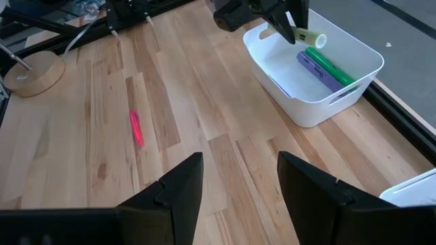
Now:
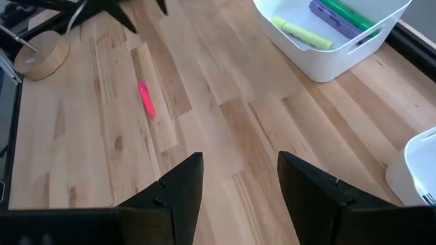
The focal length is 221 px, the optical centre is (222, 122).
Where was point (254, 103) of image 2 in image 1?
[241, 142]
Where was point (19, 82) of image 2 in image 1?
[6, 97]
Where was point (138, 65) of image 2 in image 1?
[132, 93]
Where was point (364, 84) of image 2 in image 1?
[343, 132]
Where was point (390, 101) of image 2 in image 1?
[366, 150]
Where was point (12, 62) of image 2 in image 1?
[2, 77]
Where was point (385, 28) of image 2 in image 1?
[362, 84]
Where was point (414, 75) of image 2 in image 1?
[387, 128]
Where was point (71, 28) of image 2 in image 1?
[69, 51]
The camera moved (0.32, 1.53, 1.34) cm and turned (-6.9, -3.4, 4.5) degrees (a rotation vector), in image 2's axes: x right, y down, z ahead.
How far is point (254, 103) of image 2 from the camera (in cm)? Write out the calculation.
In image 1: (241, 142)
Lens distortion: small
Without the rotation = (241, 142) rotated by (6.9, 3.4, -4.5) degrees = (255, 113)
Disparity in y = 113 − 103 = 10 px
Pixels from centre = 113 − 122 = -9 px
Depth = (focal length × move down − pixels from centre × move ahead) / disparity = (221 × 1.53 − (-9) × 1.34) / 10 = (338.13 − (-12.06)) / 10 = 350.19 / 10 = 35.0 cm
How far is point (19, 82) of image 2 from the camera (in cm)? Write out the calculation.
In image 1: (6, 97)
Lens distortion: small
Without the rotation = (6, 97) rotated by (6.9, 3.4, -4.5) degrees = (25, 88)
Disparity in x = 25 − 19 = 6 px, too small to triangulate
Depth by eye ≈ 58.2 cm
